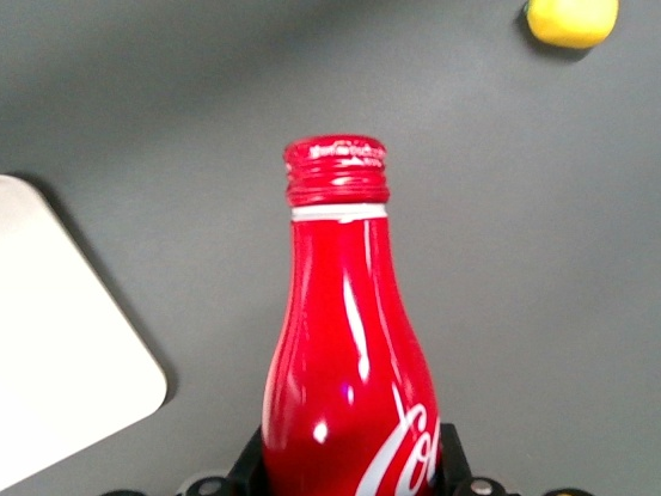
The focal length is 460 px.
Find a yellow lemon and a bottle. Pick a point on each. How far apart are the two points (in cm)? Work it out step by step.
Yellow lemon: pixel (559, 23), depth ≈ 40.7 cm
Bottle: pixel (349, 427), depth ≈ 11.6 cm
Gap across the image ≈ 31.9 cm
Depth gap = 40.7 - 11.6 = 29.1 cm
Distance = √(gap across the image² + depth gap²) = √(31.9² + 29.1²) = 43.2 cm
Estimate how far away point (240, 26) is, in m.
0.42
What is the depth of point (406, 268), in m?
0.48
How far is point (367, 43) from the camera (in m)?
0.43
